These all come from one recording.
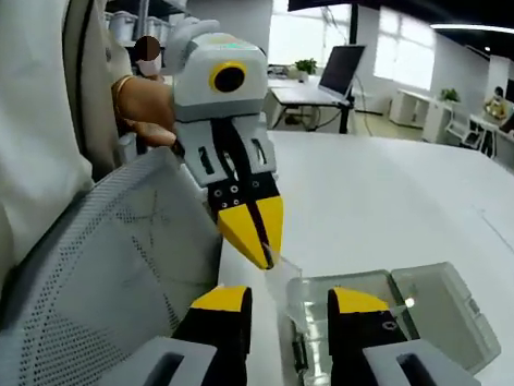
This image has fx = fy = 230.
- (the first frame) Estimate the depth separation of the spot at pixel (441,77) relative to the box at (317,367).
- 344.1 cm
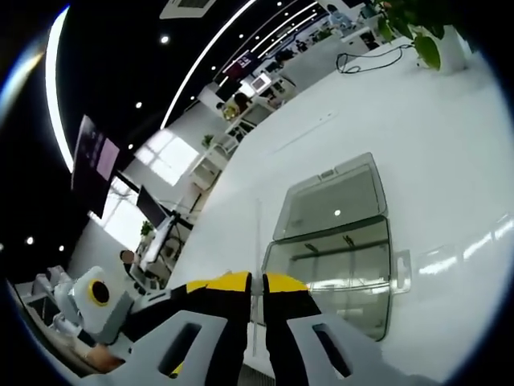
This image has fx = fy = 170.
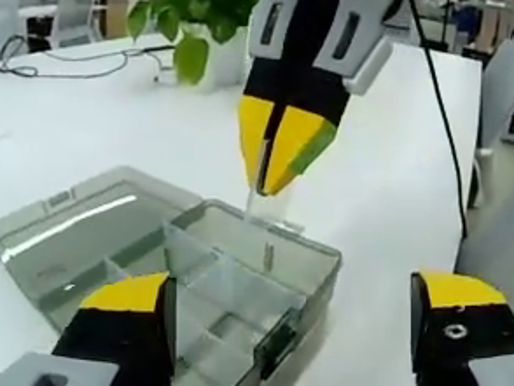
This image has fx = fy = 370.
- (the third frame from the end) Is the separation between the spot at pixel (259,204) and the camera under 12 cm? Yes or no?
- no
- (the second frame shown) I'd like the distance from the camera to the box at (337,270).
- 17.6 cm
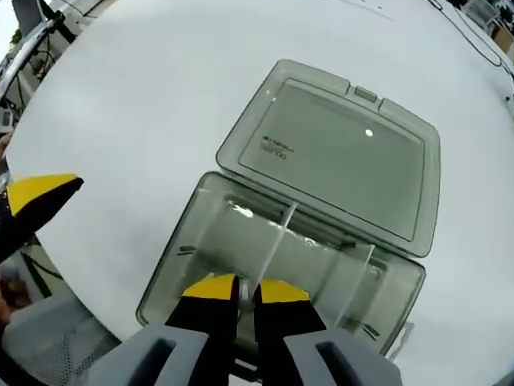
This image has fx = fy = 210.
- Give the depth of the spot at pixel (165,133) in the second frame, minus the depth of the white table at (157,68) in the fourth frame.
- 468.5 cm
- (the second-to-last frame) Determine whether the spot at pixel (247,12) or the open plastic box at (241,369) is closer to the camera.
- the open plastic box at (241,369)
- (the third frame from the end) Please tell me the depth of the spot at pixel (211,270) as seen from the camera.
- 40.9 cm
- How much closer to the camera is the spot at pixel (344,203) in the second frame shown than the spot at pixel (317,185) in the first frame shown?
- 26.9 cm
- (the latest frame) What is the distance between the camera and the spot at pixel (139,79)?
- 21.2 cm
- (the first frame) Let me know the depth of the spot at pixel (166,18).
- 250.7 cm
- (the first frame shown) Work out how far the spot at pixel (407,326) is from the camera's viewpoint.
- 16.4 cm
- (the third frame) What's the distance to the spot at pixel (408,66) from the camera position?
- 109.4 cm
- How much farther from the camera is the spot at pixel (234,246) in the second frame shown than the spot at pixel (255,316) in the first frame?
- 16.3 cm
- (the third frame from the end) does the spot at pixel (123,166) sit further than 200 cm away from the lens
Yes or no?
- yes
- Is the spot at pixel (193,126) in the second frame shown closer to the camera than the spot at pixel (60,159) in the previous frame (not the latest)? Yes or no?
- no
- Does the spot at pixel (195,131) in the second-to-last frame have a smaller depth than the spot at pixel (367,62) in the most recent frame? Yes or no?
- no
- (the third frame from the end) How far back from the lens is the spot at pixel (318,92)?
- 65.6 cm
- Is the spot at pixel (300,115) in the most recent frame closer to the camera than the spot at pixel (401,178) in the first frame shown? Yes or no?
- yes
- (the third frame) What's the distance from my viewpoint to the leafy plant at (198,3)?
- 60.7 cm
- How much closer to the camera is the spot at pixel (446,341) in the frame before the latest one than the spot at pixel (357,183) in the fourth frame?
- 6.4 cm
